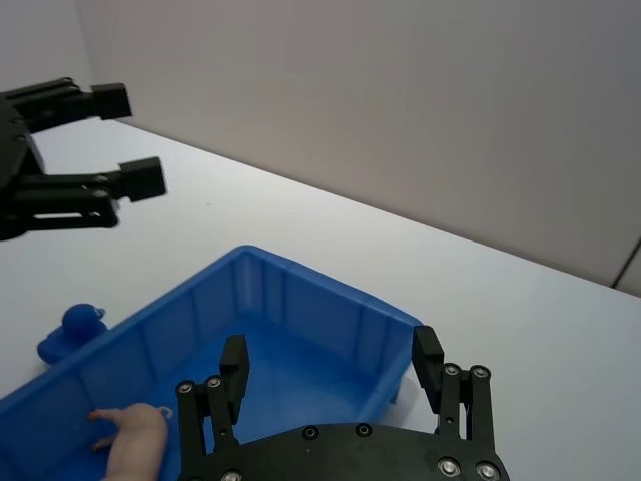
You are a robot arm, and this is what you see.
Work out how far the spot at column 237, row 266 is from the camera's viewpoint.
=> Around 0.344 m.
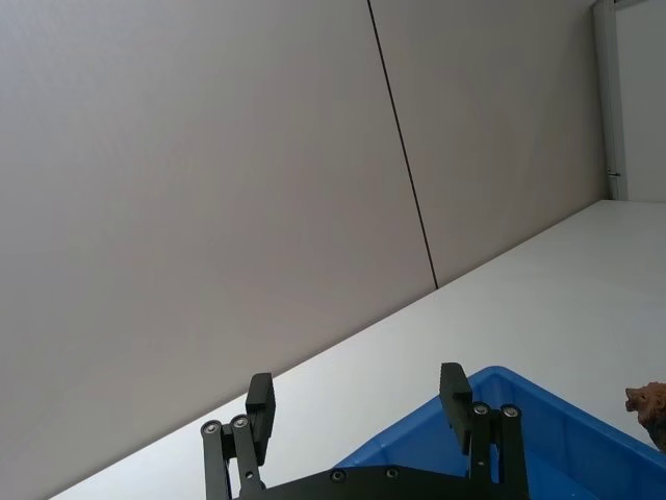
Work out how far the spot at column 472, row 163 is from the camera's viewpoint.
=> Around 0.647 m.
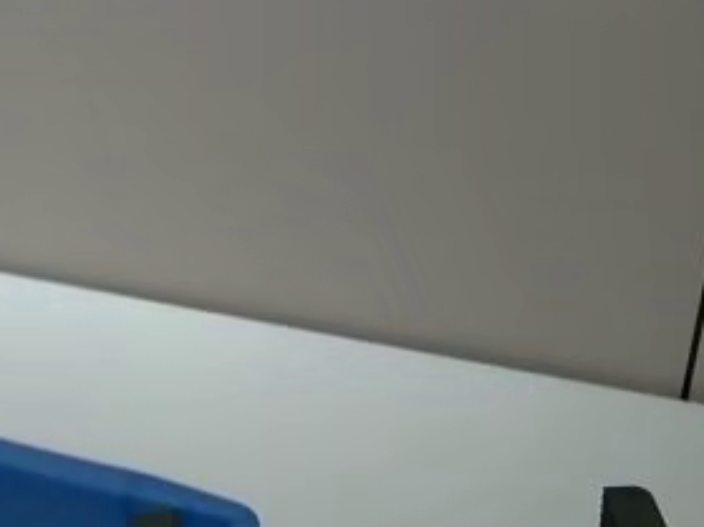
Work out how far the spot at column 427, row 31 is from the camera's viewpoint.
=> Around 0.541 m.
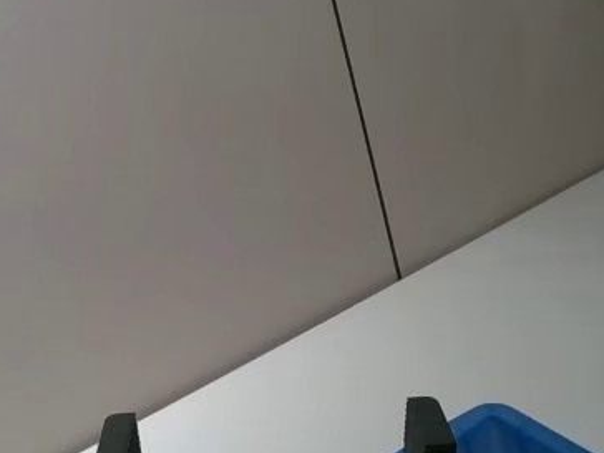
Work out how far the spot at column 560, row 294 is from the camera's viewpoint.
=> Around 0.578 m.
